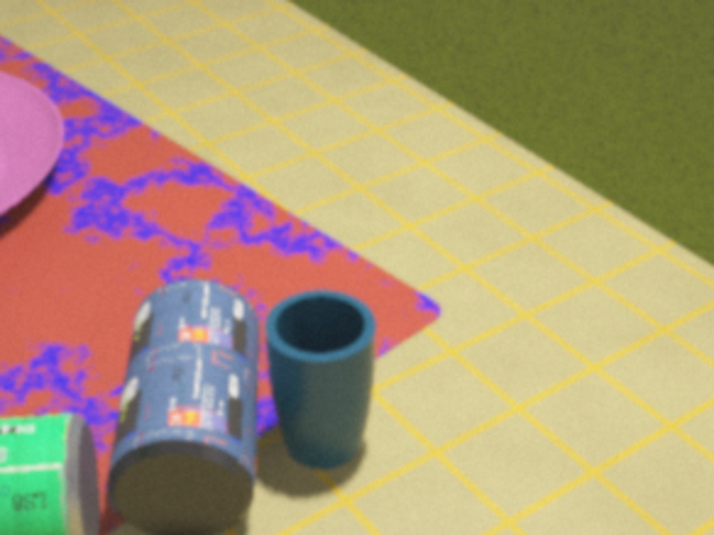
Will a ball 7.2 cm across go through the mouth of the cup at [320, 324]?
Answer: Nope.
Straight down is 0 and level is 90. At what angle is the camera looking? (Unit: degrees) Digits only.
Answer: 53
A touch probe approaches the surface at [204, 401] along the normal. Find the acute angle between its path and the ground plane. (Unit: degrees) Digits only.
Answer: 69
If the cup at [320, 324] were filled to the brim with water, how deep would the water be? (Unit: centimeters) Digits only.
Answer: 7.4
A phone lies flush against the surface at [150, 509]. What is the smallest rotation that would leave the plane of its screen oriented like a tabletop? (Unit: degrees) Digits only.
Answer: 90
